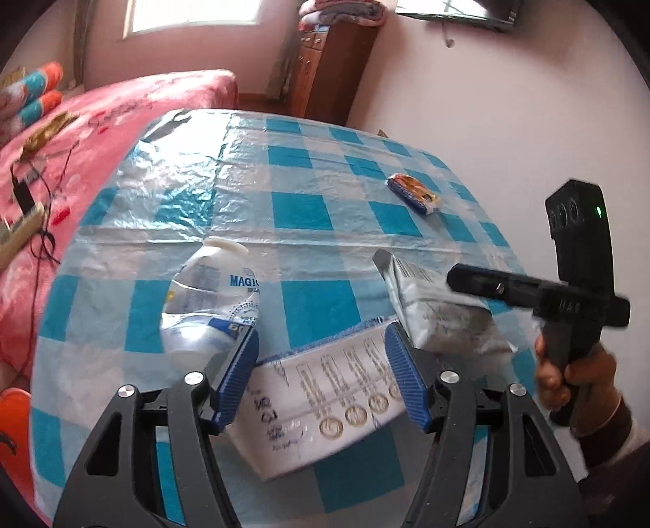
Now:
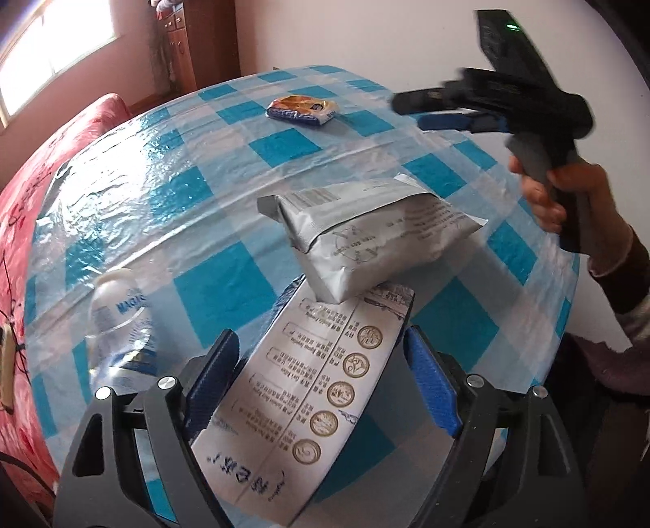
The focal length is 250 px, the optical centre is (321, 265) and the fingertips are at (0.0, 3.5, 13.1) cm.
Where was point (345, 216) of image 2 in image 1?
[436, 296]
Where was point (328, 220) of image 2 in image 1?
[425, 293]
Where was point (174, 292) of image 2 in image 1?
[279, 293]
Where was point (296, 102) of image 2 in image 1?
[412, 185]
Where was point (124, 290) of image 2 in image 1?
[241, 266]
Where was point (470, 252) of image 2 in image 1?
[498, 362]
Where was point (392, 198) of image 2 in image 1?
[466, 301]
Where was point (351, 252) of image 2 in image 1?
[434, 322]
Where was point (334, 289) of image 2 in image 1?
[417, 341]
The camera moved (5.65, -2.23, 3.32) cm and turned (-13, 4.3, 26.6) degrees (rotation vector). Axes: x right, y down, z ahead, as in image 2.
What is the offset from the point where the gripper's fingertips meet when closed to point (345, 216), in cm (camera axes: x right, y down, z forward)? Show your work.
Same point in image 1: (436, 296)
Lens distortion: too large to triangulate
Estimated depth ≈ 12.4 cm
Right of the camera = (x − centre x) × depth / focal length = (345 − 321) × 12.4 / 250 = 1.2 cm
Down from the camera = (y − centre y) × depth / focal length = (216 − 265) × 12.4 / 250 = -2.4 cm
Offset = (right, down, depth) − fingertips = (1.2, -2.4, 12.4) − (0.0, 3.5, 13.1) = (1.2, -5.9, -0.7) cm
Between the fingers? no
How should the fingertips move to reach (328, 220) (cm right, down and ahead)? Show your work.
Same point in image 1: (425, 293)
Lens distortion: too large to triangulate
Estimated depth ≈ 12.2 cm
Right of the camera = (x − centre x) × depth / focal length = (328 − 321) × 12.2 / 250 = 0.3 cm
Down from the camera = (y − centre y) × depth / focal length = (220 − 265) × 12.2 / 250 = -2.2 cm
Offset = (right, down, depth) − fingertips = (0.3, -2.2, 12.2) − (0.0, 3.5, 13.1) = (0.3, -5.7, -0.9) cm
Between the fingers? no
